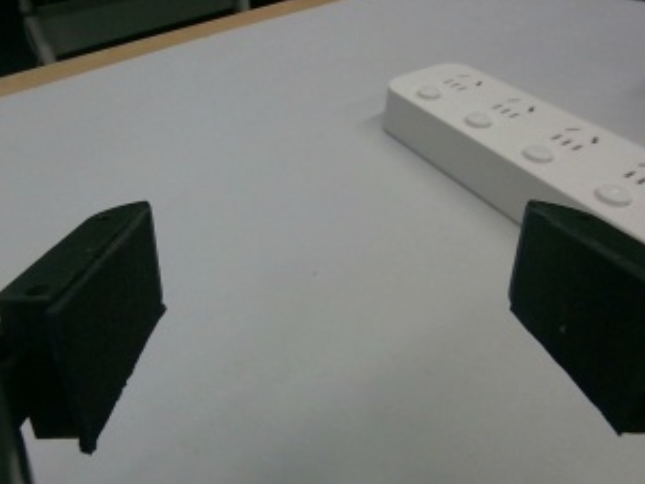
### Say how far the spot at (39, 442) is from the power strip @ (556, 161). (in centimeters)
26.4cm

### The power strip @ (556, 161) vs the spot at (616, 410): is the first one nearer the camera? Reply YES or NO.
NO

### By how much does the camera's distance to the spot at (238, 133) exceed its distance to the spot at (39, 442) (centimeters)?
16.7cm

